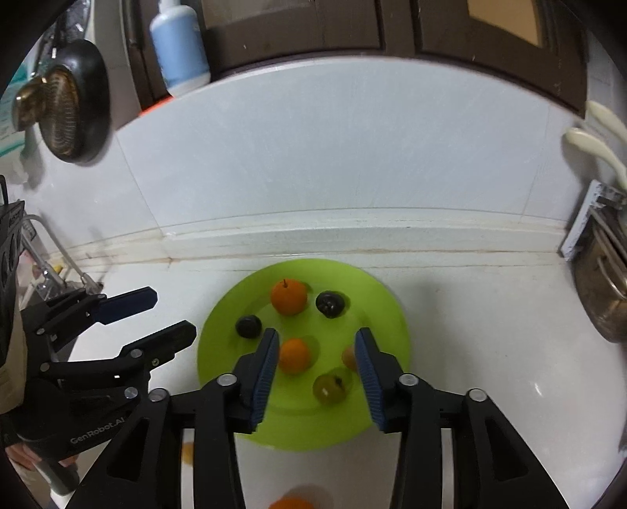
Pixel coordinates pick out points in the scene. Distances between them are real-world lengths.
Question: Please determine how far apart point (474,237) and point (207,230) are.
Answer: 0.391 meters

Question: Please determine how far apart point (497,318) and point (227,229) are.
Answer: 0.378 meters

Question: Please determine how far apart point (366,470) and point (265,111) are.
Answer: 0.354 meters

